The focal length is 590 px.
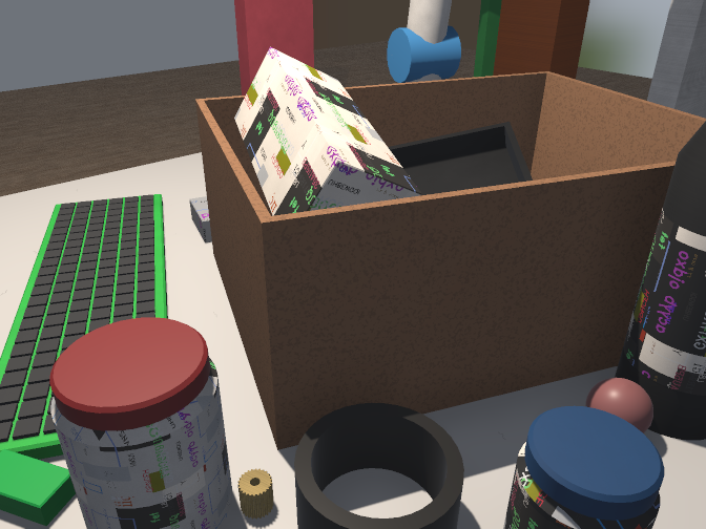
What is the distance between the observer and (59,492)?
0.35 metres

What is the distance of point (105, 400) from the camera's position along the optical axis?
27.4cm

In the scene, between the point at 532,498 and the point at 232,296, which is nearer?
the point at 532,498

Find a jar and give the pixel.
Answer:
(584, 473)

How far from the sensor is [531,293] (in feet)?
1.36

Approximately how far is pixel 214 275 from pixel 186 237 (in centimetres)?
10.1

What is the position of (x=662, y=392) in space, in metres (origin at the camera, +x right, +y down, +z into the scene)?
(0.209, 0.086, 0.408)

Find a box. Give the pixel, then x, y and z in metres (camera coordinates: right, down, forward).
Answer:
(314, 142), at (-0.027, -0.086, 0.413)

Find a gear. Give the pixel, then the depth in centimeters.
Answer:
(255, 493), 34.5 centimeters

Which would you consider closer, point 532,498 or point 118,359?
point 532,498

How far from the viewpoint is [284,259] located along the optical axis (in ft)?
1.10

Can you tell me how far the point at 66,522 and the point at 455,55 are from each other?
2.330ft

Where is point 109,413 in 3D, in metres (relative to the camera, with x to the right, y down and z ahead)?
(-0.112, 0.069, 0.270)

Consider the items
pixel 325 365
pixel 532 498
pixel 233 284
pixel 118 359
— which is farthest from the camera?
pixel 233 284

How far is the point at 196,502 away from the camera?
31.5cm

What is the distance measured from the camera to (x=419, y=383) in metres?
0.42

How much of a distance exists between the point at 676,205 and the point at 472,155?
0.22m

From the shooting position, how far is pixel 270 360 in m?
0.37

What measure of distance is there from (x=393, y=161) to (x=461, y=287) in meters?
0.12

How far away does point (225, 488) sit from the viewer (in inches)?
13.42
